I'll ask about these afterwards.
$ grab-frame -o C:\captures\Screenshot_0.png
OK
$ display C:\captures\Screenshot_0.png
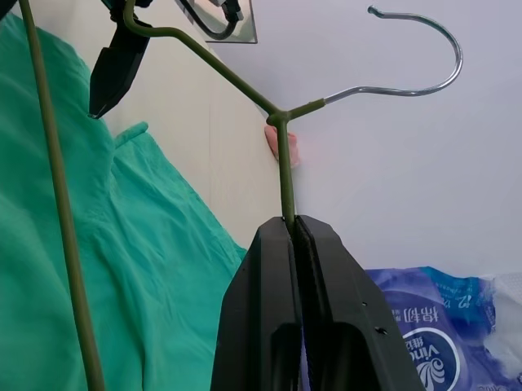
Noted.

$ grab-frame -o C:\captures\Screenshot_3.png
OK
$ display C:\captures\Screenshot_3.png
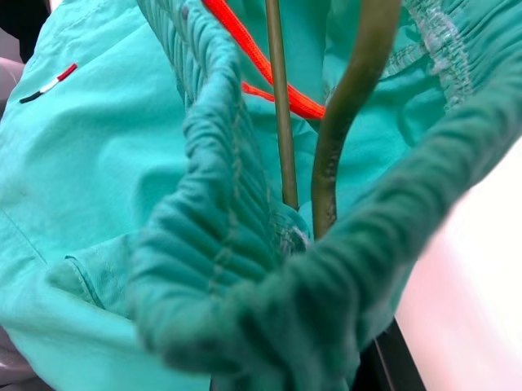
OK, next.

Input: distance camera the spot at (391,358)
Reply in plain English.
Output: Measured from the camera, the spot at (391,358) is 6.4cm away.
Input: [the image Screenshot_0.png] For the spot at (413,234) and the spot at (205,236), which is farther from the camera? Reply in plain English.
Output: Depth comparison of the spot at (413,234) and the spot at (205,236): the farther is the spot at (413,234).
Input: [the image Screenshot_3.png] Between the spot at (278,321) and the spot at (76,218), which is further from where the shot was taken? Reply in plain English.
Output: Of the spot at (76,218) and the spot at (278,321), the more remote from the camera is the spot at (76,218).
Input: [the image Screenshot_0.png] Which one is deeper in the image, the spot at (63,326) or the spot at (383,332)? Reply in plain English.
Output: Comparing the spot at (63,326) and the spot at (383,332), the more distant object is the spot at (63,326).
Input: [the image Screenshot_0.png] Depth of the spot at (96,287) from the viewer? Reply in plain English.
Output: The camera sees the spot at (96,287) at a depth of 22.8cm.
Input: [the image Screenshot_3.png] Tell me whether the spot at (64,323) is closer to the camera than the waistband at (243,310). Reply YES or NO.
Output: NO.
